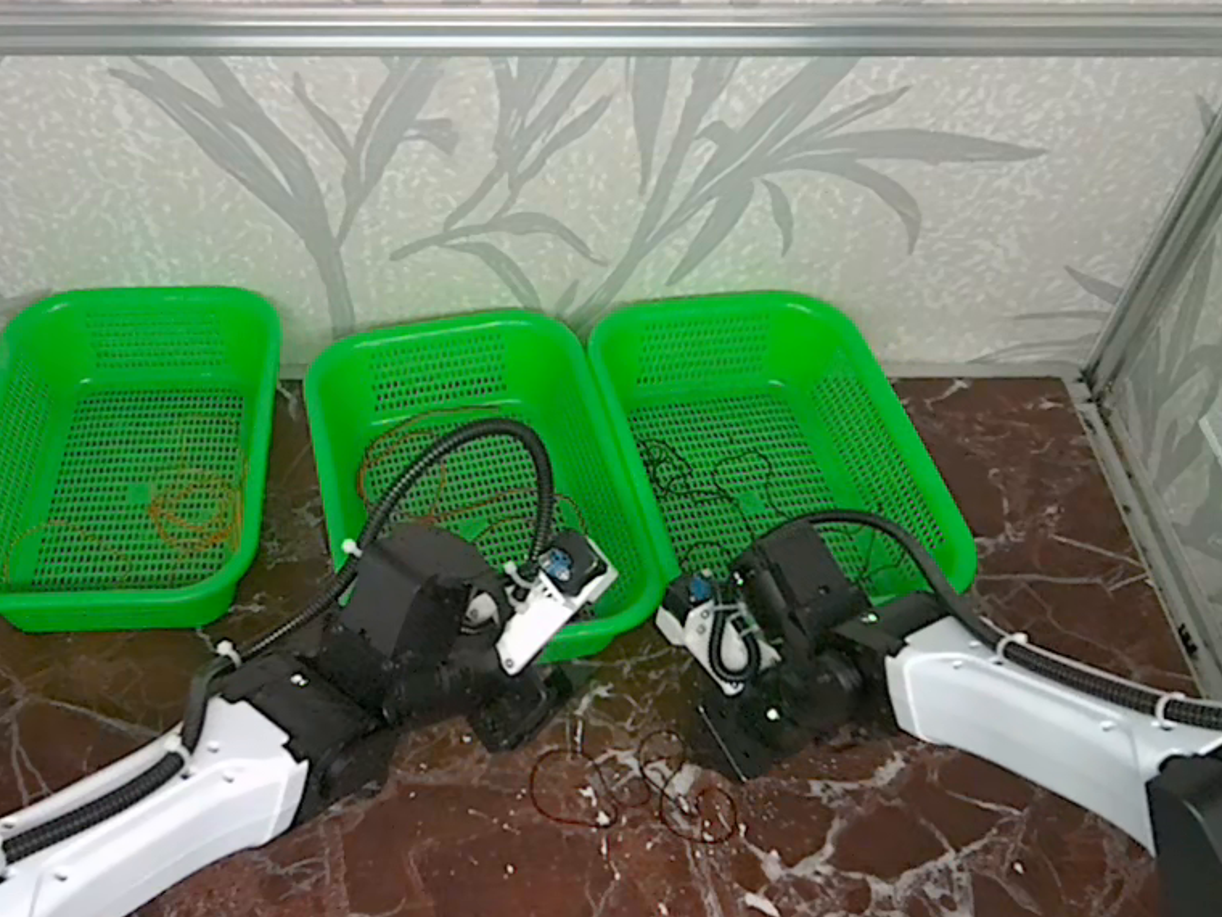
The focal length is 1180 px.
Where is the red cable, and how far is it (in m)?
(364, 468), 1.159 m
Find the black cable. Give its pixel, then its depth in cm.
(692, 472), 114.2 cm
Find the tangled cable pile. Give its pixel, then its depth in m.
(632, 787), 0.950 m
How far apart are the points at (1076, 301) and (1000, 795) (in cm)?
55.1
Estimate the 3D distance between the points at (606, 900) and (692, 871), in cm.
6.9
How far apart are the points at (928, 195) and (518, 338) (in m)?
0.413
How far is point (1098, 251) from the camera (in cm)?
118.0
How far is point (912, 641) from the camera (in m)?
0.654
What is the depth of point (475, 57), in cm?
101.2
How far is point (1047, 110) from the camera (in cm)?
105.7
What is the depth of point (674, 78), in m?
1.031
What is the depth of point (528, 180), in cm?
110.9
